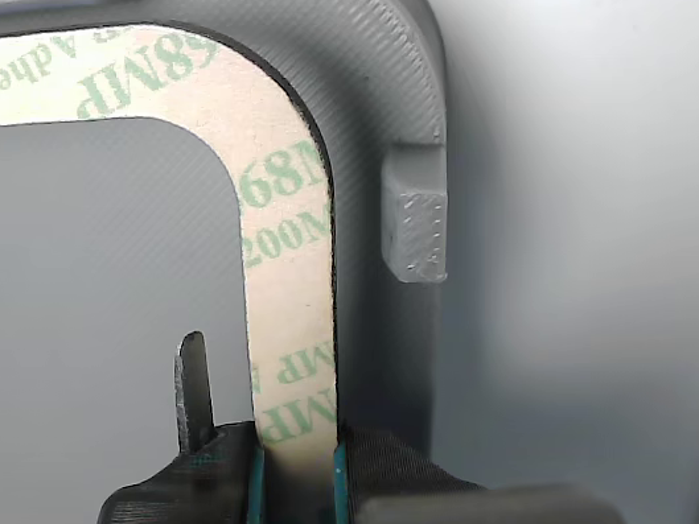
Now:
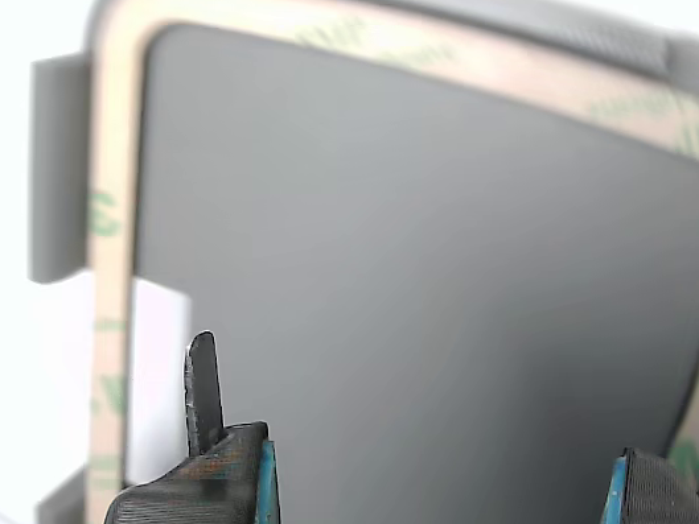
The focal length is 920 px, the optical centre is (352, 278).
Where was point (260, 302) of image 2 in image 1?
out of view
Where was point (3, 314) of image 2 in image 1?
out of view
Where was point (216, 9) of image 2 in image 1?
out of view
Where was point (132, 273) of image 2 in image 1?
out of view
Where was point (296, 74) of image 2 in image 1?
out of view
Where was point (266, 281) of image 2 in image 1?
out of view
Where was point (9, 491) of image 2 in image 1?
out of view
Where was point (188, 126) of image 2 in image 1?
out of view
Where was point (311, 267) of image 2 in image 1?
out of view
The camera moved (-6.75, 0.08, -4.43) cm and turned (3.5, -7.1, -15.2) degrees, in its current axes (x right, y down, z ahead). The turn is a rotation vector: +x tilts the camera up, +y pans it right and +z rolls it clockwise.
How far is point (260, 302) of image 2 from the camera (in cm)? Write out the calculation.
Match in image 1: out of view, so can't triangulate
Depth by eye ≈ 21.6 cm
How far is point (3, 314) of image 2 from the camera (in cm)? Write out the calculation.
Match in image 1: out of view, so can't triangulate
Depth by eye ≈ 25.9 cm
